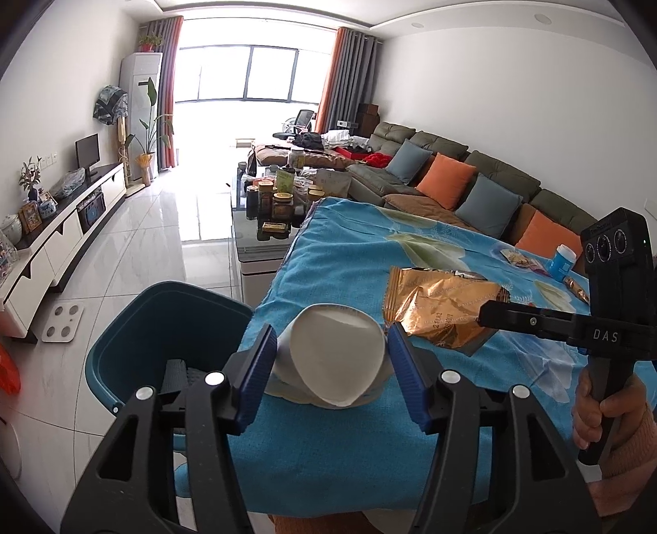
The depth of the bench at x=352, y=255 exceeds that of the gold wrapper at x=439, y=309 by 5.9 in.
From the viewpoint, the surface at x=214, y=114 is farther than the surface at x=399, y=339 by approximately 143.0 in.
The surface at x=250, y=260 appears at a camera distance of 33.2 in.
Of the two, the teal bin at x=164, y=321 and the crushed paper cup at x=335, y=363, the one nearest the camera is the crushed paper cup.
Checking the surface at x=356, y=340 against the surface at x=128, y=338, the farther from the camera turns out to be the surface at x=128, y=338.
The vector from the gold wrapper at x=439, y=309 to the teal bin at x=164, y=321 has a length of 13.6 in.
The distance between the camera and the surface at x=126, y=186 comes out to 80.4 in.
